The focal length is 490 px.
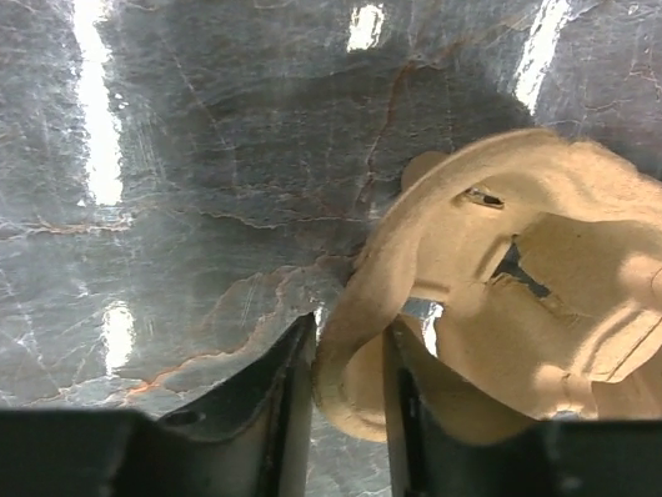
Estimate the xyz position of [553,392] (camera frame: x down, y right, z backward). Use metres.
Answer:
(0.044, 0.069, -0.146)

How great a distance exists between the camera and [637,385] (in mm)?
170

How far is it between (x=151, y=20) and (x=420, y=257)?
3.92 inches

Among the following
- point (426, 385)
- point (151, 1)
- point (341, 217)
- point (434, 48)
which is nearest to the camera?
point (426, 385)

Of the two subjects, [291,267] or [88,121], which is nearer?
[88,121]

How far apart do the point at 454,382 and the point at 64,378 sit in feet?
0.437

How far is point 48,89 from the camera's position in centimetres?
11.5

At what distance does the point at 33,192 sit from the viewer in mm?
127

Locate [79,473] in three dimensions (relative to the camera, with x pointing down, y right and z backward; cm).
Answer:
(1.5, -1.6, -3.2)

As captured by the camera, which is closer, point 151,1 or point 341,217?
point 151,1

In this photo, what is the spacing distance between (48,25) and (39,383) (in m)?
0.111

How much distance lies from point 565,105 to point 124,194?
0.435 ft

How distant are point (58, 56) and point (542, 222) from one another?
5.59 inches

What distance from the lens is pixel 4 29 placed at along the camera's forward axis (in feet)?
0.350

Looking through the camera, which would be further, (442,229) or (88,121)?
(442,229)

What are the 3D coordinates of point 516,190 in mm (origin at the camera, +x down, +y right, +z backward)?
(-15, 46, -121)

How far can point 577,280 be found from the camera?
0.494 feet

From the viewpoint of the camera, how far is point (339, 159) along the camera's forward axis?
0.142m

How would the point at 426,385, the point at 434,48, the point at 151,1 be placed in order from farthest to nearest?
the point at 434,48 > the point at 151,1 > the point at 426,385

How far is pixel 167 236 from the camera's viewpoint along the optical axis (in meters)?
0.143

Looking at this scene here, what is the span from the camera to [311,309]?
171 mm

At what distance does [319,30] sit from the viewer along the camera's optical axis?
0.121 meters

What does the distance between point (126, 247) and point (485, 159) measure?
0.100 meters
